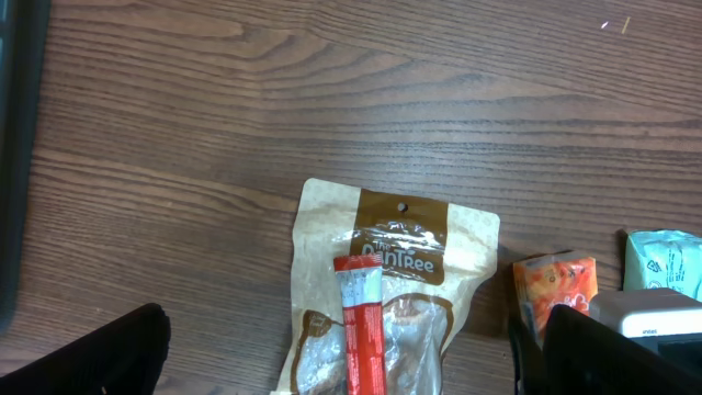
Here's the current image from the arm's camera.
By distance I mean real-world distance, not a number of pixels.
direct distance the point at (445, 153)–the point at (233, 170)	16.6 centimetres
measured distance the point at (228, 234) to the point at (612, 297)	24.8 centimetres
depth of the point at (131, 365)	8.1 centimetres
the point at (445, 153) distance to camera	27.8 centimetres
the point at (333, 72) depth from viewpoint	27.3 centimetres
